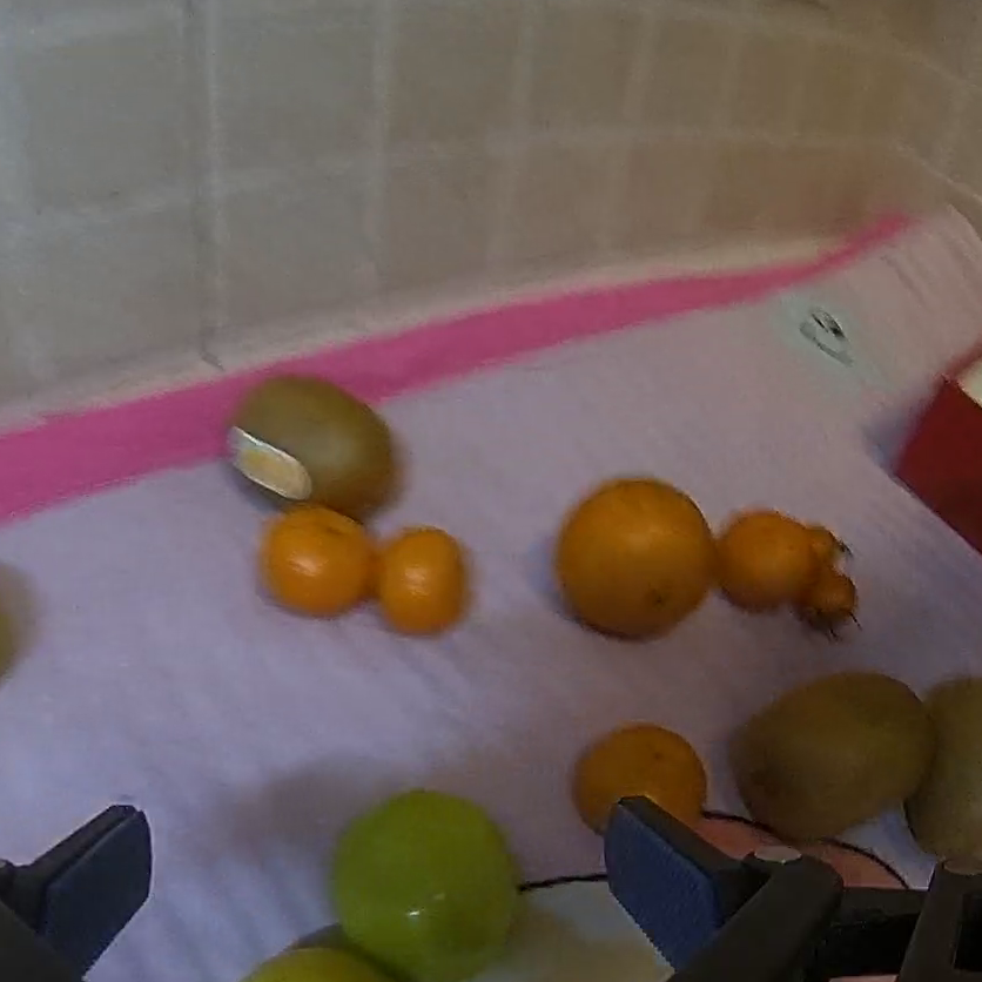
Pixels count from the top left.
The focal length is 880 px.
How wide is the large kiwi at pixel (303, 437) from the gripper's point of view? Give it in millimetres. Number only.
64

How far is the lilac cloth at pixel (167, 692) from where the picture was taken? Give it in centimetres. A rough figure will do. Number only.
28

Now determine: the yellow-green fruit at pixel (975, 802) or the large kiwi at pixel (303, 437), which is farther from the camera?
large kiwi

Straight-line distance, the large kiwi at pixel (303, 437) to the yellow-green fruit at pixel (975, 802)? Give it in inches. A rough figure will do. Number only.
10

